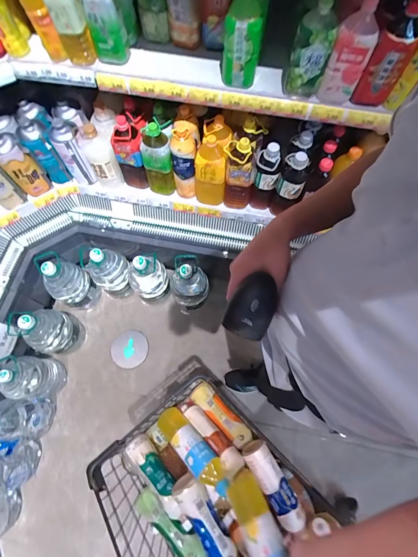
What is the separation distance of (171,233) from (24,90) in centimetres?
75.1

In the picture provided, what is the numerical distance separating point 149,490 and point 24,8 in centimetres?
128.8

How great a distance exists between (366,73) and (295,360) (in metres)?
0.788

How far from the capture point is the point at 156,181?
1199mm

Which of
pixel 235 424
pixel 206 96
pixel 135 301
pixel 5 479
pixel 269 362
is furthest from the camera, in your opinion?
pixel 135 301

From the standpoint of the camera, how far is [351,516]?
1.073 m

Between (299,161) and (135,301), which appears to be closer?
(299,161)

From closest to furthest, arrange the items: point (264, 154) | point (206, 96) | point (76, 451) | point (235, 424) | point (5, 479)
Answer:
point (235, 424), point (206, 96), point (264, 154), point (5, 479), point (76, 451)

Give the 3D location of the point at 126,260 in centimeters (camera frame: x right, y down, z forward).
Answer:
(-40.8, -8.8, 142.8)

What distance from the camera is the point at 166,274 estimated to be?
4.788ft

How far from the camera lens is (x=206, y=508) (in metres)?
0.613

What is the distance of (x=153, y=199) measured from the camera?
1.278 meters

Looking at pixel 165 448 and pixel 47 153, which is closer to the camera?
pixel 165 448

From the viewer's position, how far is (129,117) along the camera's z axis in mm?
1065

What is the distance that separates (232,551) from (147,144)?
45.62 inches

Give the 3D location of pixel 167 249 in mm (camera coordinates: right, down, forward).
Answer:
(-185, -131, 1282)

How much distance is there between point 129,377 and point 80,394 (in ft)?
0.796

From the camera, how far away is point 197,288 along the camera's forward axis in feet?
4.226

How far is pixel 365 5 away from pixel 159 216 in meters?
0.924

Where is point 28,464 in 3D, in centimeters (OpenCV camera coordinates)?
(-75.2, 77.6, 119.6)

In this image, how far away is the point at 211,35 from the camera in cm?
93.9

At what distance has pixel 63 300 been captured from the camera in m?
1.367

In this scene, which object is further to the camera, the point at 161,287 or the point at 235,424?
the point at 161,287
